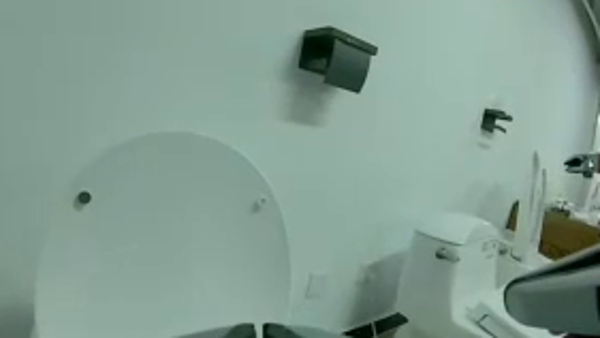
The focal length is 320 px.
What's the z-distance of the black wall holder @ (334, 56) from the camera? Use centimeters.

approx. 73.0 cm

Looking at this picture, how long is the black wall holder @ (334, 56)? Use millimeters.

approx. 185 mm

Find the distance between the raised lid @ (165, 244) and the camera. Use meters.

approx. 0.421 m

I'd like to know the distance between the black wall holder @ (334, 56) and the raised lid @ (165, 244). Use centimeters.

approx. 57.2 cm

